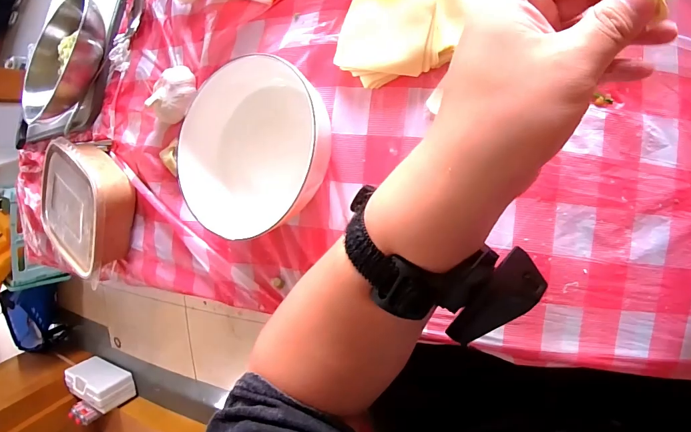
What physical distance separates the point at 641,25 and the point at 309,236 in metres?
0.278

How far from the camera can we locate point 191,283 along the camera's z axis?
1.297 feet

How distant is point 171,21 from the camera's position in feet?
1.282

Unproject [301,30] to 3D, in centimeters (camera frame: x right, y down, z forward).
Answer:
(-4.9, -15.7, 33.1)

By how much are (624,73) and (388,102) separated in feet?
0.583

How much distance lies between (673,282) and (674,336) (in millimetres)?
45

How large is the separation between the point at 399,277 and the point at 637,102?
21.2cm

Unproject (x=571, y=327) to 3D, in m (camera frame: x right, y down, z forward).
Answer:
(0.165, 0.083, 0.263)

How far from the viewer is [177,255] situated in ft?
1.312

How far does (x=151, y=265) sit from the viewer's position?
1.374 feet

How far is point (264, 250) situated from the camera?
35.9 cm

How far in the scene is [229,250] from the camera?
0.375 m

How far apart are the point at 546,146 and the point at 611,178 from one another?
13.5cm

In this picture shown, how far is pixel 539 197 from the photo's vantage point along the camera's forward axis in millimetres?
267

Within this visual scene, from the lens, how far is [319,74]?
322 mm

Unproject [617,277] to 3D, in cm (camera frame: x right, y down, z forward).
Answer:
(19.3, 4.3, 24.5)

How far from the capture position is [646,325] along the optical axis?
0.780 feet
